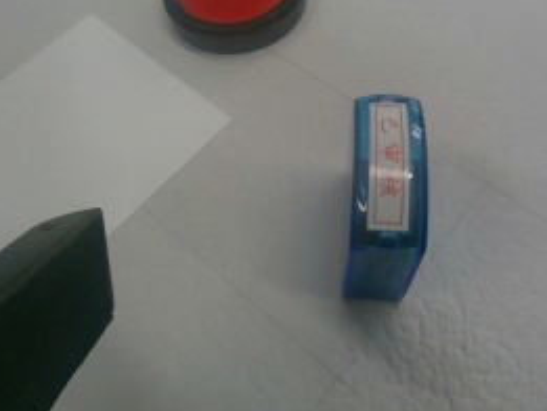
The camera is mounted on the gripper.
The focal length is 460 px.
Find the depth of the spot at 334,126. A rough figure will do.
Answer: 19 cm
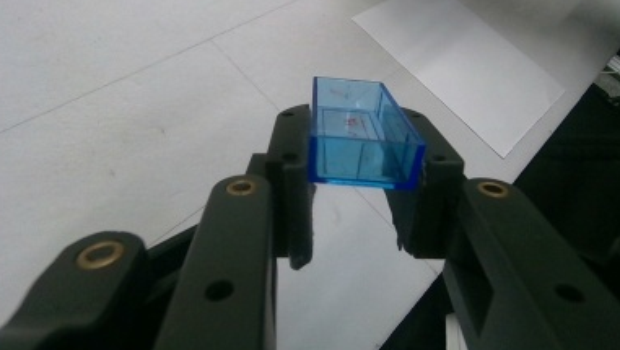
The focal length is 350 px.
Find the depth of the spot at 74,157. A rough figure will do.
Answer: 18 cm
